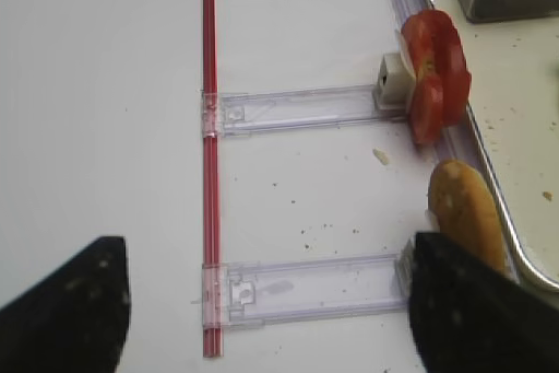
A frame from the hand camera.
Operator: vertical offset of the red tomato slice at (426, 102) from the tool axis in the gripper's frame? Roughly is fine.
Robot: Down by 3 cm.
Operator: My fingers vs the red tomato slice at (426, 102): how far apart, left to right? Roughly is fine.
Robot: Right by 10 cm.
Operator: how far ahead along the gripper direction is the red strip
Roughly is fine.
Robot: 25 cm.
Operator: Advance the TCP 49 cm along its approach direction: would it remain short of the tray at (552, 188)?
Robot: Nope.
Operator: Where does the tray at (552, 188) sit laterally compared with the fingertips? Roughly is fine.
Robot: Right by 19 cm.
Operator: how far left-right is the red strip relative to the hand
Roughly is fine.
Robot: Left by 4 cm.
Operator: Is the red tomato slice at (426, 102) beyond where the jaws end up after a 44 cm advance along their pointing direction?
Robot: Nope.
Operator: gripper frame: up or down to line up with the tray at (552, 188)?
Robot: Down.
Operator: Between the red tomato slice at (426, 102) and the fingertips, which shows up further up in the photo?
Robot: The red tomato slice at (426, 102).
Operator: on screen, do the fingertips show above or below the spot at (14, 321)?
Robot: Above.
